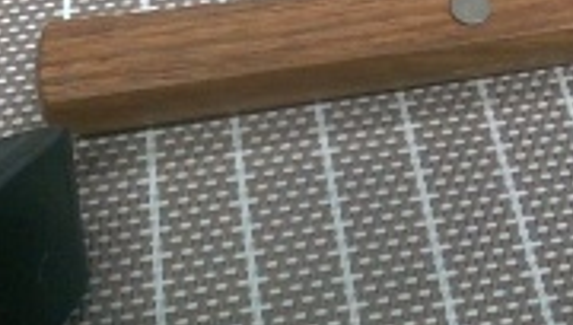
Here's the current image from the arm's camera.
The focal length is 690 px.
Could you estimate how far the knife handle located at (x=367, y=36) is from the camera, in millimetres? 98 mm.
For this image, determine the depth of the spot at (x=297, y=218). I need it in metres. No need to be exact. 0.10 m.
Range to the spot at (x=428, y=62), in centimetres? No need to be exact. 10 cm.
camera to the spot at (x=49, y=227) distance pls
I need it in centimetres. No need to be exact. 8 cm.
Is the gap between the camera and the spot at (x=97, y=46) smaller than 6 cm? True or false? False.
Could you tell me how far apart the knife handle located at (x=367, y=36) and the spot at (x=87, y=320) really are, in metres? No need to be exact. 0.05 m.
